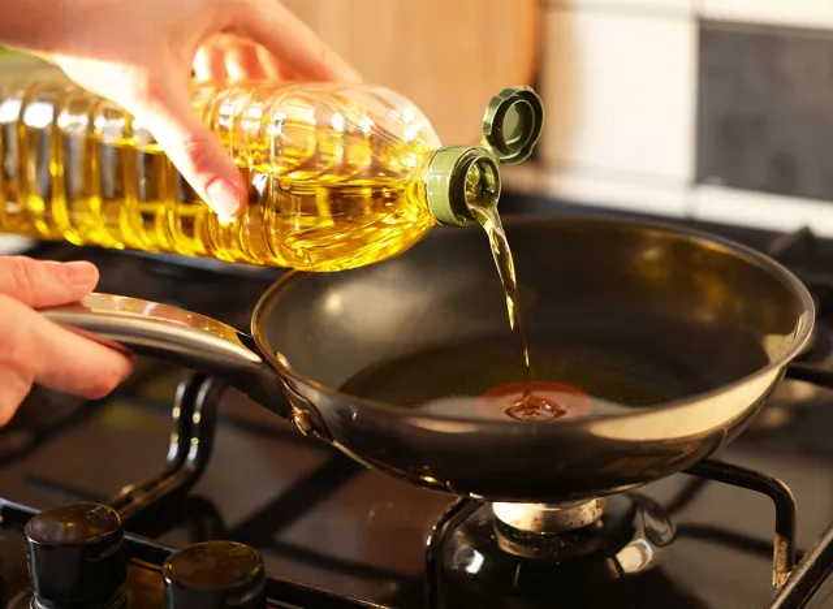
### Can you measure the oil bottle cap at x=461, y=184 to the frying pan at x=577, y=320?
15.1 cm

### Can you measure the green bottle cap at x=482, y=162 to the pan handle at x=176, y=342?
15.1 cm

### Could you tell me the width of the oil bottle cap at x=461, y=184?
3.3 cm

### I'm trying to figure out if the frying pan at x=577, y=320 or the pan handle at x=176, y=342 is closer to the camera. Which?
The pan handle

